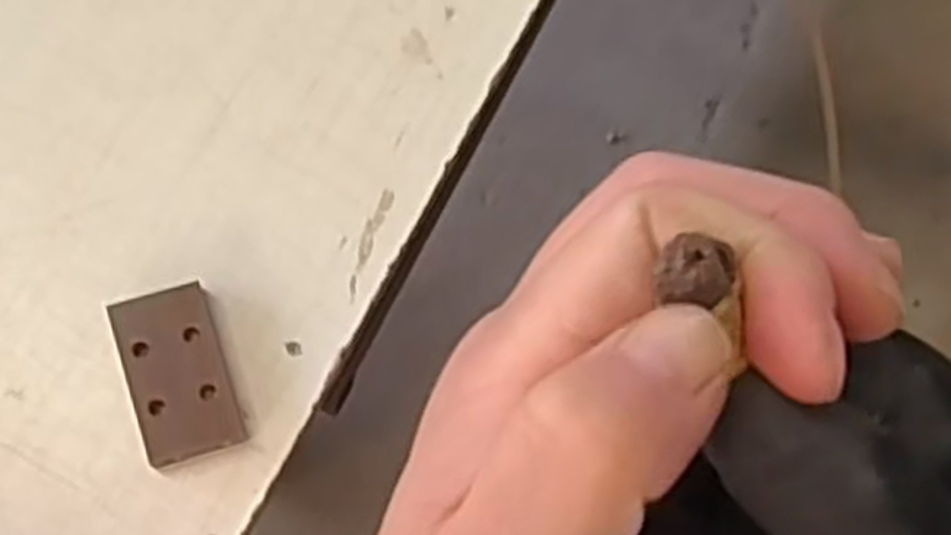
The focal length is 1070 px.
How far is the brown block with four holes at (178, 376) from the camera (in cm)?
64.9
